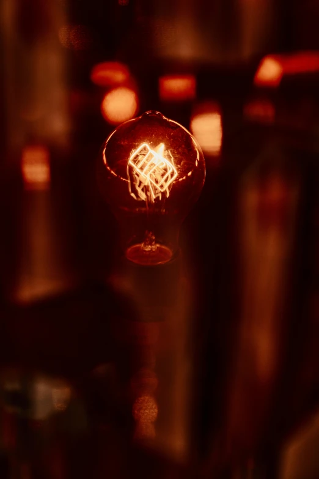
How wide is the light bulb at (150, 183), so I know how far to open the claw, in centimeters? Roughly 6.1 centimeters.
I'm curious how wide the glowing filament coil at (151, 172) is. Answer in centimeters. I'd say 2.7 centimeters.
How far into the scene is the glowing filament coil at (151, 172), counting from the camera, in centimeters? It's 39.1 centimeters away.
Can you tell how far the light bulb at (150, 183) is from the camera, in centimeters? I'd say 39.7 centimeters.
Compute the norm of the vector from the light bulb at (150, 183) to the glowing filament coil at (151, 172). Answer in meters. It comes to 0.008 meters.
